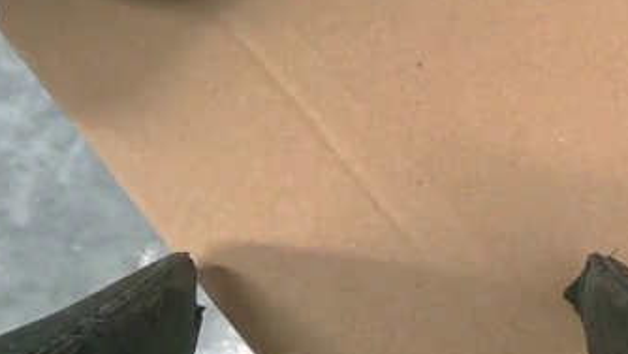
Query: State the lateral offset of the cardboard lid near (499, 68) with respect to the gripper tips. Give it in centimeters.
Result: 2.4 cm to the right
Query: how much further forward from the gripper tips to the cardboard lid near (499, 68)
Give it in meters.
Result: 0.043 m
